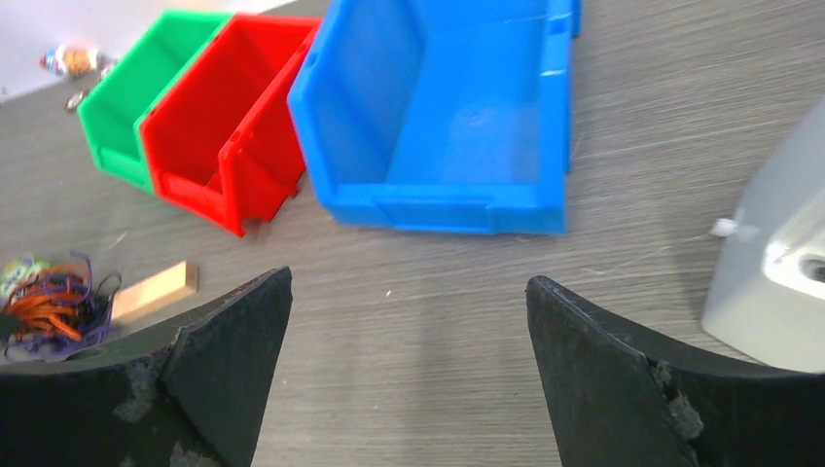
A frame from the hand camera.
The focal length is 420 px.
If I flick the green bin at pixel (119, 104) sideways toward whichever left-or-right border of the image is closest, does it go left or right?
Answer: left
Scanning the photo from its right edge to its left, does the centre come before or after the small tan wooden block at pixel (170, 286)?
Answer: before
